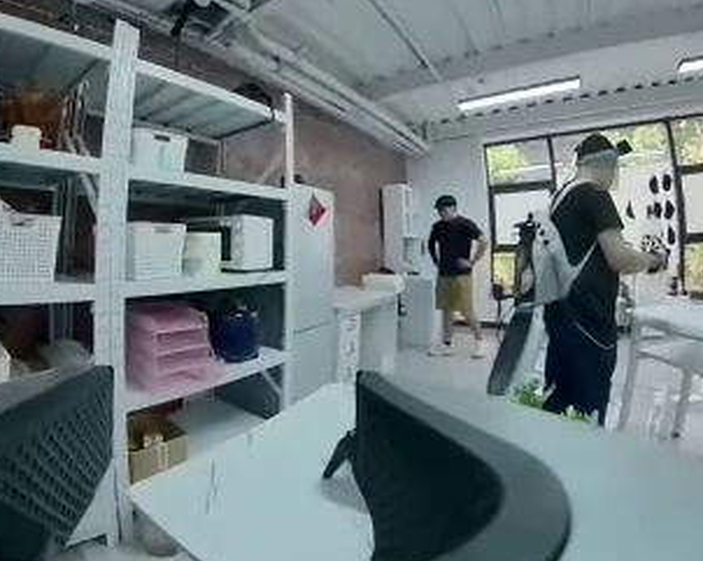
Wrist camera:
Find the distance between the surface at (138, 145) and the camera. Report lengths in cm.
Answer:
around 101.0 cm
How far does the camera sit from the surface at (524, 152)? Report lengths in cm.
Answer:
around 491.5 cm
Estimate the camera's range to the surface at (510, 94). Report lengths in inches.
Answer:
around 124.4 in
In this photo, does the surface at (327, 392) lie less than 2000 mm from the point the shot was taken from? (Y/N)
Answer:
Y
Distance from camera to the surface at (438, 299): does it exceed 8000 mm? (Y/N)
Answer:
N
